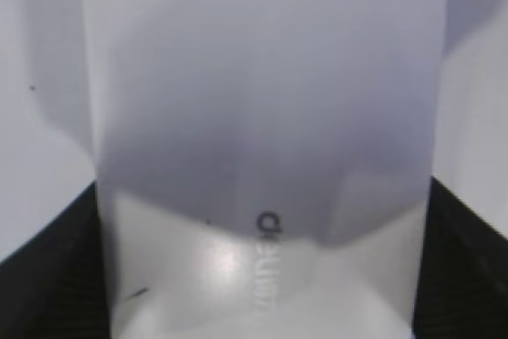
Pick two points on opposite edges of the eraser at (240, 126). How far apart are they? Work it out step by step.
True span ≈ 5.9 cm
Edges: (93, 126), (434, 126)
Span in pixels = 434 − 93 = 341 px
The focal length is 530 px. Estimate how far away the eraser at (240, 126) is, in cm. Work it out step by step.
Depth = focal length × true span ÷ span in pixels = 530 × 5.9 ÷ 341 = 9.2 cm
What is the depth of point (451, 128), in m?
0.145
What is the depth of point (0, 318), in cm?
6.8
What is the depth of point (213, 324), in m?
0.104
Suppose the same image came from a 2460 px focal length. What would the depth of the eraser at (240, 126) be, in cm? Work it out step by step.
Depth = focal length × true span ÷ span in pixels = 2460 × 5.9 ÷ 341 = 42.6 cm
